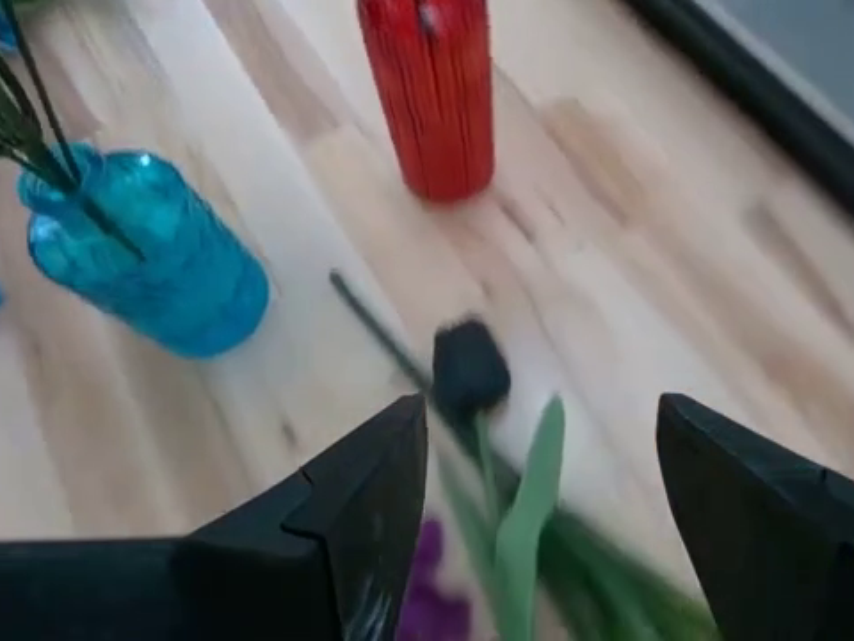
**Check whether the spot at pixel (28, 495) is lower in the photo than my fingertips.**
yes

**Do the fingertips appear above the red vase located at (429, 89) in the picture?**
no

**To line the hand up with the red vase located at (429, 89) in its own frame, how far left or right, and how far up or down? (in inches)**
left by 1.5 inches, up by 2.5 inches

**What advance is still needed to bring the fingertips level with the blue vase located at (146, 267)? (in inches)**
~4.5 inches

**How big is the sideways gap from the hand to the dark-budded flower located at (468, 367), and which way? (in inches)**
left by 0.8 inches

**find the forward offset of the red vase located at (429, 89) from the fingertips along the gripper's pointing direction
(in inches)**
~6.7 inches

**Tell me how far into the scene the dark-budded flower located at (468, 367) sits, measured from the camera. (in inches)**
~9.9 inches

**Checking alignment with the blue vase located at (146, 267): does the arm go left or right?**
left

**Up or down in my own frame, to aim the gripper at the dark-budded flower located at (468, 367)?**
down

